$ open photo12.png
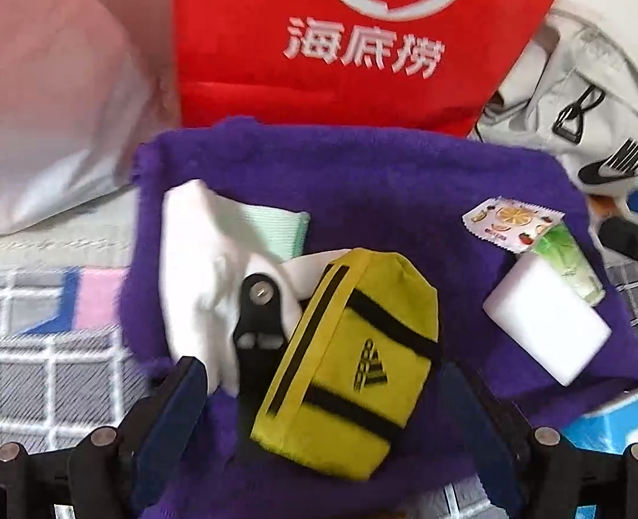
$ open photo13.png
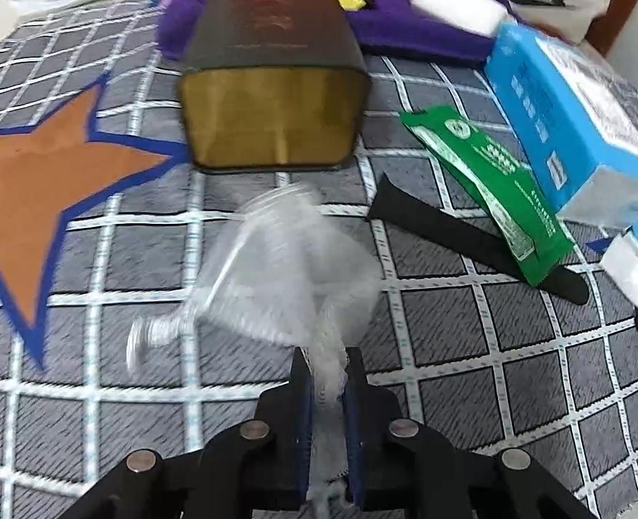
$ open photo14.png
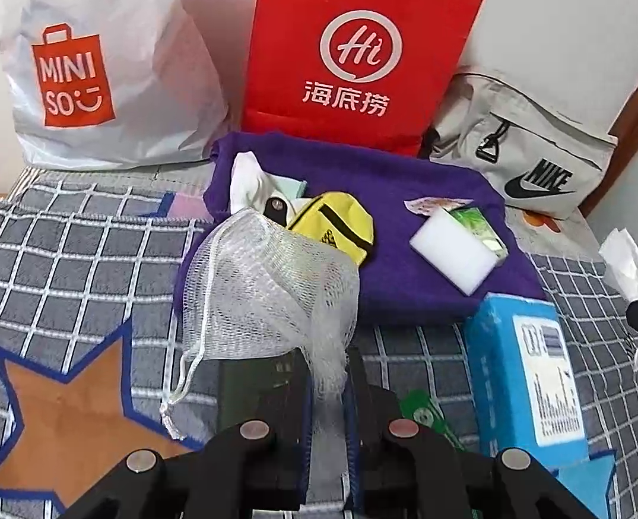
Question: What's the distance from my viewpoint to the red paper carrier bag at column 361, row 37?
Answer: Roughly 12.7 inches.

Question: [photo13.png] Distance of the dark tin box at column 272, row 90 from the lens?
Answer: It's about 5.3 inches away.

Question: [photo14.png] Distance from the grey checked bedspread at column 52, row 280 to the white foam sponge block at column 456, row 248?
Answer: roughly 14.8 inches

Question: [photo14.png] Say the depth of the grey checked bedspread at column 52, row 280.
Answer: I'd estimate 10.1 inches.

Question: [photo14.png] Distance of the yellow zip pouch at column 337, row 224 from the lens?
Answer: Roughly 13.0 inches from the viewpoint.

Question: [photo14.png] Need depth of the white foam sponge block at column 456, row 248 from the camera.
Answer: Its depth is about 13.3 inches.

